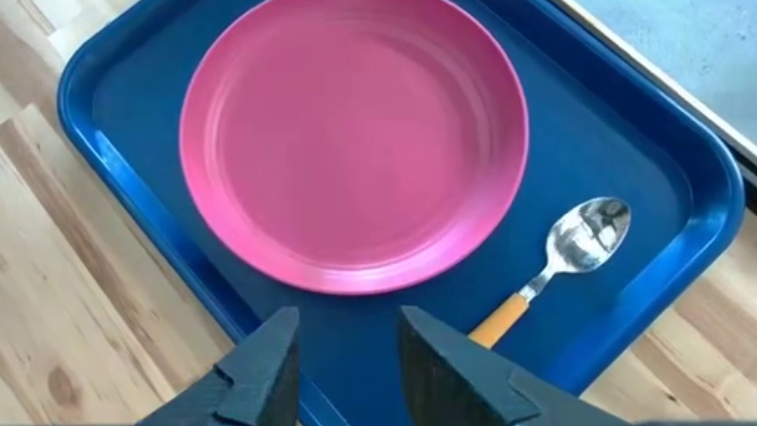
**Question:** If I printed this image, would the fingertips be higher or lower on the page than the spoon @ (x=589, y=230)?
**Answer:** Lower.

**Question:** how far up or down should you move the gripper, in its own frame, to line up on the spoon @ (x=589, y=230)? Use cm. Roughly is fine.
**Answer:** Down 5 cm.

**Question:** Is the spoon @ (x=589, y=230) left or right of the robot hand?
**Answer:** Right.

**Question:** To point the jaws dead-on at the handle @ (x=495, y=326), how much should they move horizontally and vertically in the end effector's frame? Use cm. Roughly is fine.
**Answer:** Right 12 cm, down 11 cm.

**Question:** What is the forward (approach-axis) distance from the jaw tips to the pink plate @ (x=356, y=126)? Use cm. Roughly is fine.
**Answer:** Roughly 29 cm.

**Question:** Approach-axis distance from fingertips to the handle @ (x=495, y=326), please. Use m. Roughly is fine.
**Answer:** Roughly 0.19 m.

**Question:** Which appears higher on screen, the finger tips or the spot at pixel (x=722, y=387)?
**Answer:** The finger tips.

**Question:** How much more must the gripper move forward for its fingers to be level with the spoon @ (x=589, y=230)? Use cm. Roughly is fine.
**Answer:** Roughly 22 cm.

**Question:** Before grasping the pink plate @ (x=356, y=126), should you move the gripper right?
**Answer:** Yes.

